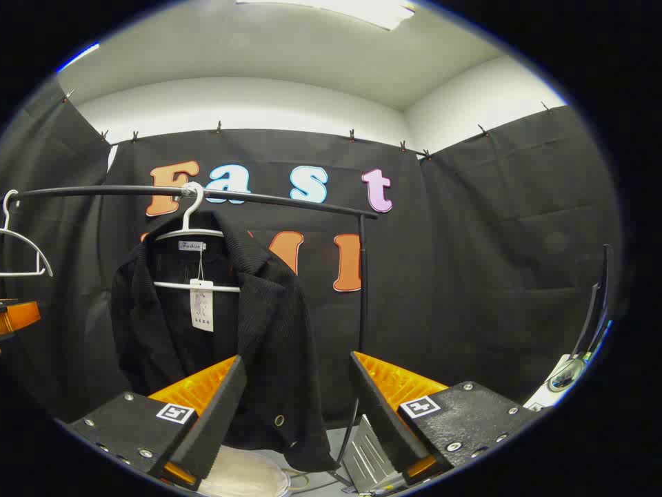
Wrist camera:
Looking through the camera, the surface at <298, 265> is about 106.4 cm away.
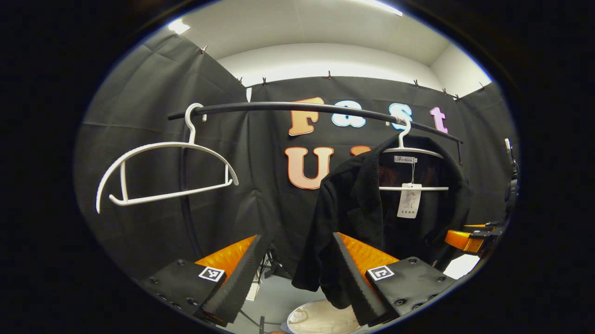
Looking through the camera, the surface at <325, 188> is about 36.9 cm away.
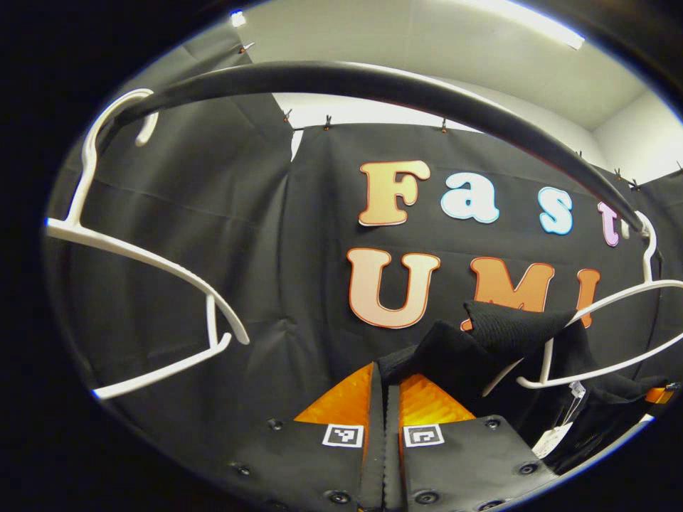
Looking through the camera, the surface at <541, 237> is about 64.1 cm away.
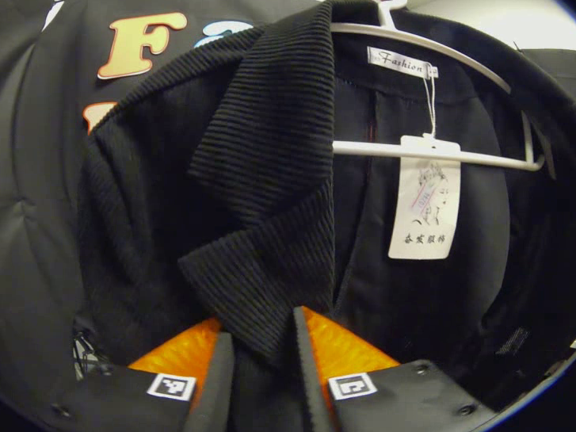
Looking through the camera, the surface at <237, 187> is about 11.5 cm away.
